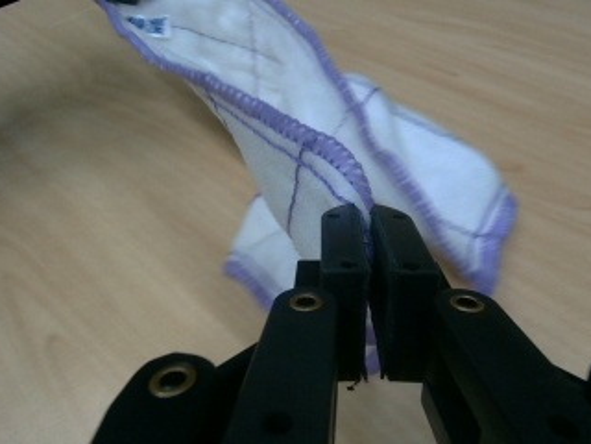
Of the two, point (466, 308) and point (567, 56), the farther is point (567, 56).
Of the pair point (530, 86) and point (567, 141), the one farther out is point (530, 86).
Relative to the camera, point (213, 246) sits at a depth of 21 cm.
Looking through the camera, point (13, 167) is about 26 cm away.
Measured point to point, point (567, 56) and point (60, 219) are 35 cm apart.
